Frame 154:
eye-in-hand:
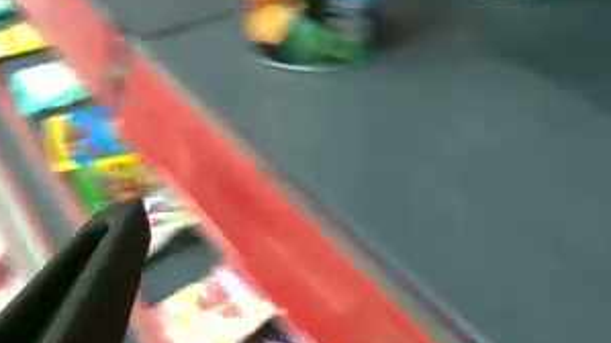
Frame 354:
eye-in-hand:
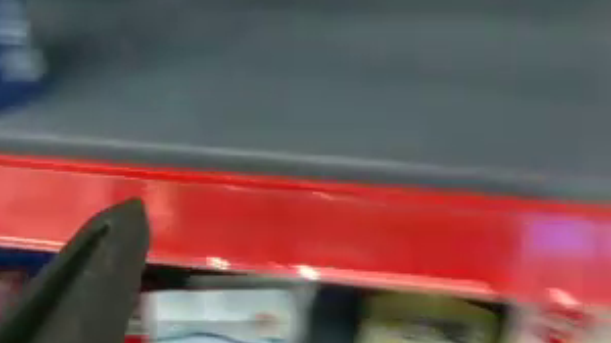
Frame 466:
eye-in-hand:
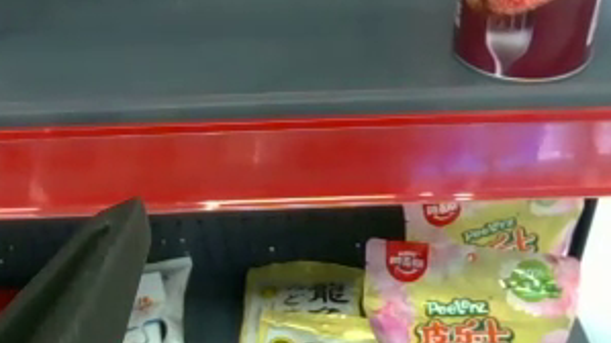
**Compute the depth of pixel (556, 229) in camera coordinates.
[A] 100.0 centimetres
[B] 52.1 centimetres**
B

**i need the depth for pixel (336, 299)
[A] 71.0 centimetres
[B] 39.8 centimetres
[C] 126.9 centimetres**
A

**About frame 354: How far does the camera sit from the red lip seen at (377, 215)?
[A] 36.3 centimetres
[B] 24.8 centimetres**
B

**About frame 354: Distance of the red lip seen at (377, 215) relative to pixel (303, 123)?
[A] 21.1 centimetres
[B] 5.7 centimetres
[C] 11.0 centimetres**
B

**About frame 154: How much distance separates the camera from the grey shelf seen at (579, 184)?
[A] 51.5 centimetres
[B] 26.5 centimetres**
B

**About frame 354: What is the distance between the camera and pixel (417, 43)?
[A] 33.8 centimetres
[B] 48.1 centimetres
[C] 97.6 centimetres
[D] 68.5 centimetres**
A

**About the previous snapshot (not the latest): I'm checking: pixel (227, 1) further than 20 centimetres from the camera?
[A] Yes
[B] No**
A

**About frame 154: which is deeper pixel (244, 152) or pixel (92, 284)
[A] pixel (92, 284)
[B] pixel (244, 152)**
B

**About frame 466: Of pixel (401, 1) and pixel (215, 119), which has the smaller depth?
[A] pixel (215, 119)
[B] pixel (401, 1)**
A

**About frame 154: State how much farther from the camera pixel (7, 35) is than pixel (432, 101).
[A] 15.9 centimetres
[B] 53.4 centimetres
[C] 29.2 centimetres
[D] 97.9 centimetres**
D

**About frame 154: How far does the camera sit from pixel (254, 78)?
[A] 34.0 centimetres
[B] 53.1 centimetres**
A

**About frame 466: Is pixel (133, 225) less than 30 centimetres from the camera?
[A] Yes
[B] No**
A

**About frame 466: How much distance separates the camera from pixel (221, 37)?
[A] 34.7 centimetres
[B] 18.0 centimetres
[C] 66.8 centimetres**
A

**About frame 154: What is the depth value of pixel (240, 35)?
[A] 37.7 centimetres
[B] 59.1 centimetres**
A

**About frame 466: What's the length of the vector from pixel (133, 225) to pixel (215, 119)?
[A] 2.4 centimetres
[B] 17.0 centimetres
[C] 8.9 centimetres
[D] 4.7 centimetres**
B

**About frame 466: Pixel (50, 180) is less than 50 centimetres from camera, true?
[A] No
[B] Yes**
B

